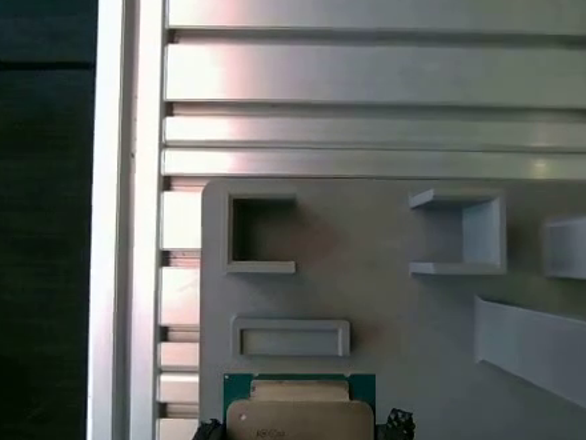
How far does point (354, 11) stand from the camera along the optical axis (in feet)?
0.943

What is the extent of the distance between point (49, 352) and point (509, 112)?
1058 mm

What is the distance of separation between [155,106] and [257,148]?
0.195 feet

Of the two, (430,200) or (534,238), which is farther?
(534,238)

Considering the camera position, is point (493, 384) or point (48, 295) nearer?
point (493, 384)

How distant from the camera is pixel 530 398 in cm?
27.3

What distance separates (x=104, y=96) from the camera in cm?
27.9

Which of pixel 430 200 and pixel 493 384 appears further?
pixel 493 384

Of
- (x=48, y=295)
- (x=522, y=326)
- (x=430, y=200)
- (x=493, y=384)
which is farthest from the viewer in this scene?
(x=48, y=295)

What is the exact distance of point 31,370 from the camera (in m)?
1.069

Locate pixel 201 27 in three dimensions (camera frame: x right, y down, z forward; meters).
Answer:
(-0.049, -0.104, 0.285)

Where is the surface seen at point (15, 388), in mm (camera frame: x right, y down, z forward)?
(-583, 354, 1065)

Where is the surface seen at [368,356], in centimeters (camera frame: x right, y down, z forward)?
(3.8, 7.0, 27.0)

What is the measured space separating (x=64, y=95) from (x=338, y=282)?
3.365 ft

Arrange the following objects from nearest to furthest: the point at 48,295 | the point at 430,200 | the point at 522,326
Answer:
1. the point at 522,326
2. the point at 430,200
3. the point at 48,295

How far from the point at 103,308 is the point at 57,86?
98.8 centimetres

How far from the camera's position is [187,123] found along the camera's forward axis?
28.2 centimetres

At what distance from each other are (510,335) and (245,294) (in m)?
0.126

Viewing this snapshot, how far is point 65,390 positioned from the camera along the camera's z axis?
106.8 centimetres

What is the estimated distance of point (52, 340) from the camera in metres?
1.075

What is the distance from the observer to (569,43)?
11.44 inches

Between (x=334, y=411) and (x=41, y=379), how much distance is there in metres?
1.099

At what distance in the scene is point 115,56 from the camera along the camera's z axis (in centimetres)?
27.9
